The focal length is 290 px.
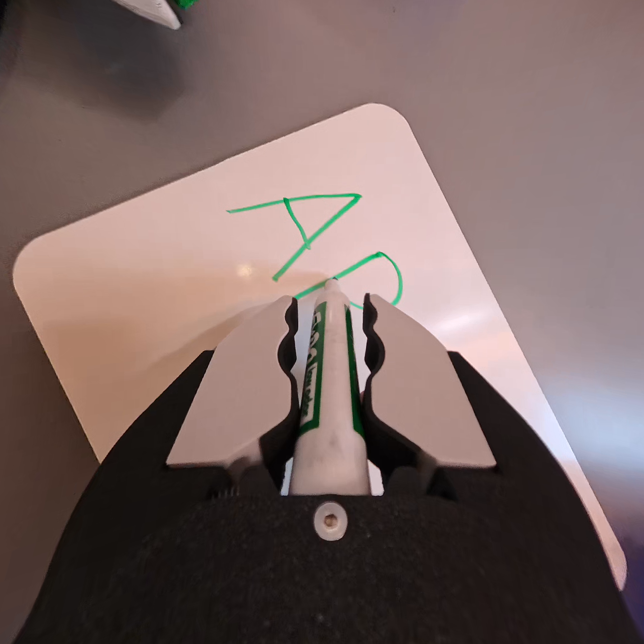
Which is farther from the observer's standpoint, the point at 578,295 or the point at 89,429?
the point at 578,295

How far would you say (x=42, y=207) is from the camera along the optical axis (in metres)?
0.156

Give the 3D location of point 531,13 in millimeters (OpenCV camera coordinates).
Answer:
(138, -204, 184)

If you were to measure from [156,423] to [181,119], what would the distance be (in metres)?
0.170

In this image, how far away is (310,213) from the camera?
0.543ft

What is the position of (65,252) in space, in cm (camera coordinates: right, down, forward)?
(-13.3, -3.6, 15.4)

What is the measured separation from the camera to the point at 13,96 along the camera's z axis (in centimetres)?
15.7

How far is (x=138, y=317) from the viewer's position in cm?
15.5

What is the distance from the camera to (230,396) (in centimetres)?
7.9

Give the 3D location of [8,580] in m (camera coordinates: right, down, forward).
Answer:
(-0.150, 0.123, 0.145)

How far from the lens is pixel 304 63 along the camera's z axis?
0.170 metres

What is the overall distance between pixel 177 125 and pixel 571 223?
244 millimetres

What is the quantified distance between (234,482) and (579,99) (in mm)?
287

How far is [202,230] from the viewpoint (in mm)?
160

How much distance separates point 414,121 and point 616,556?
285 mm

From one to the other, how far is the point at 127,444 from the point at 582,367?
23.0 centimetres

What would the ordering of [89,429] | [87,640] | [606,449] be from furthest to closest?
[606,449]
[89,429]
[87,640]

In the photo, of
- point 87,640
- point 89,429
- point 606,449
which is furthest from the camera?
point 606,449

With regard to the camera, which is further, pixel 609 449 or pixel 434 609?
pixel 609 449

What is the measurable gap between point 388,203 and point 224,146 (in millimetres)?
99

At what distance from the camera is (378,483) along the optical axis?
160mm

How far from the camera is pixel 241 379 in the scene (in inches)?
3.30

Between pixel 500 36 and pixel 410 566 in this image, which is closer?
pixel 410 566
